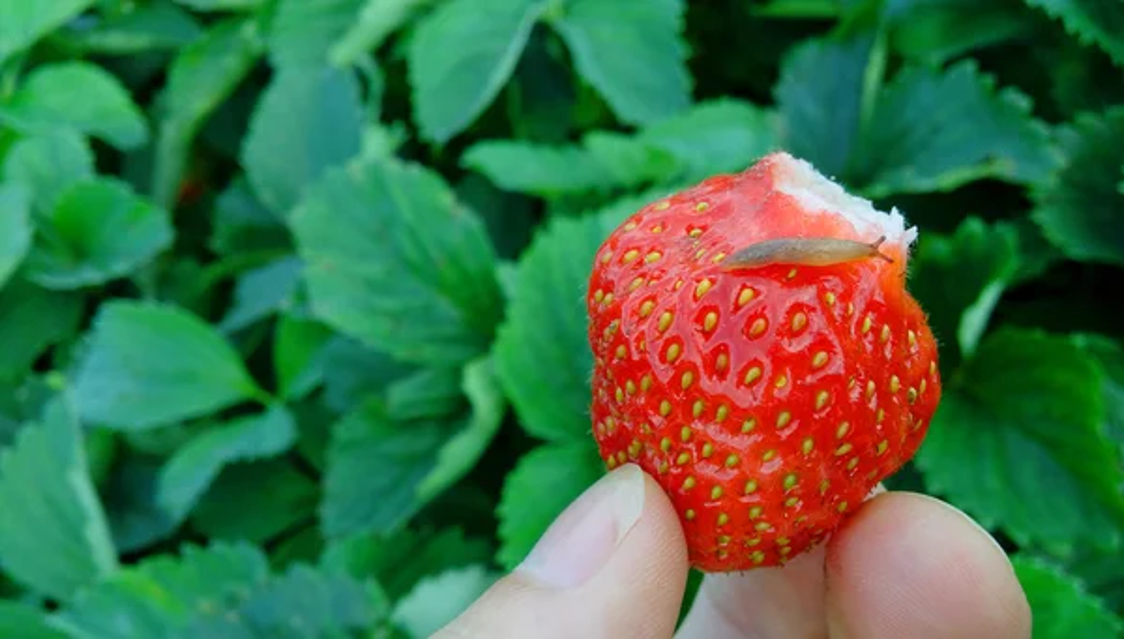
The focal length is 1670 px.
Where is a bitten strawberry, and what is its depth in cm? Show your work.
Position in the image: (759, 356)
Edge pixels: (755, 165), (767, 563)
Apparent size = √((767 - 755)² + (563 - 165)²) = 398 px
True size ≈ 3.7 cm
Distance = focal length × true size / apparent size = 1670 × 3.7 / 398 = 15.5 cm
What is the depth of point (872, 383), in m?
0.15
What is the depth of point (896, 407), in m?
0.16
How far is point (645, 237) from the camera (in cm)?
16.3
